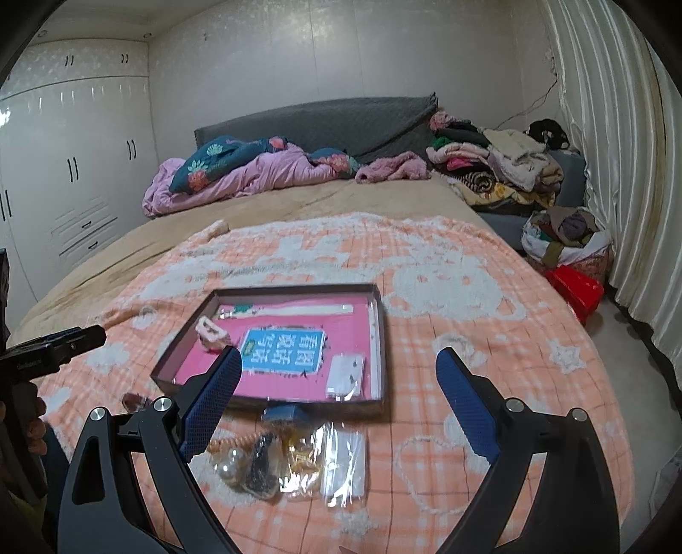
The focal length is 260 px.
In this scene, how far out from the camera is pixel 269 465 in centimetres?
20.4

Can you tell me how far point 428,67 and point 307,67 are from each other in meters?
1.025

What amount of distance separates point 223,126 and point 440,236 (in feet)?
7.379

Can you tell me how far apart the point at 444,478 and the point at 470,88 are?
8.063 feet

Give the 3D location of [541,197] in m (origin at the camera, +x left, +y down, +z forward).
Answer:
(-1.302, -0.529, 1.239)

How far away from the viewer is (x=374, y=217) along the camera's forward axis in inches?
30.83

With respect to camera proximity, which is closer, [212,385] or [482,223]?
[212,385]

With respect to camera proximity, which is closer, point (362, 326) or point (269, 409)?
point (269, 409)

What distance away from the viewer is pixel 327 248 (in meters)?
0.660

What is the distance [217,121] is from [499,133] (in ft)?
8.092

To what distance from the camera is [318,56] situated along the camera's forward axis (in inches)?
63.89

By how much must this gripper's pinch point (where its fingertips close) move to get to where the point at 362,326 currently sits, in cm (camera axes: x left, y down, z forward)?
(-3.5, 3.4, 26.1)

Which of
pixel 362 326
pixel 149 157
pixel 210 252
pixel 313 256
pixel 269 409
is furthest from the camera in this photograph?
pixel 149 157

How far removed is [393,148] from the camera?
1814 mm

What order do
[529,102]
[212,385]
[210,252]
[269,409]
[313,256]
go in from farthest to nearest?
[529,102], [210,252], [313,256], [269,409], [212,385]

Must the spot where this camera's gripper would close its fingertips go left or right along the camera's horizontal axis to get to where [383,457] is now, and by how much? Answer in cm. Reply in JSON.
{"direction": "right", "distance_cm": 4.4}

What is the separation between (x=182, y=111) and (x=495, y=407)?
3.101m

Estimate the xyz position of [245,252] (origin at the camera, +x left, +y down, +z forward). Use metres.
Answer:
(0.255, -0.074, 0.680)

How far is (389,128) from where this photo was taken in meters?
1.762

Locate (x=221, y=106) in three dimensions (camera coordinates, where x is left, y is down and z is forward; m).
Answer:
(1.129, -1.670, 1.925)

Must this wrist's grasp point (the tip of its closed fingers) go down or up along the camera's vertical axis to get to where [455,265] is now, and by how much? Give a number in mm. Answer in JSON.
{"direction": "up", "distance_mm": 69}

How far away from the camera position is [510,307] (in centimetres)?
37.2

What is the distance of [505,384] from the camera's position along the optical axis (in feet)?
0.841

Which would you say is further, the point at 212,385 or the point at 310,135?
the point at 310,135

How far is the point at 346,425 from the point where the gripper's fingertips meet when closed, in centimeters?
17.0

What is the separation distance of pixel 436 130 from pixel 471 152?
42.5cm

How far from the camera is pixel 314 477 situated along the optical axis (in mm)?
201
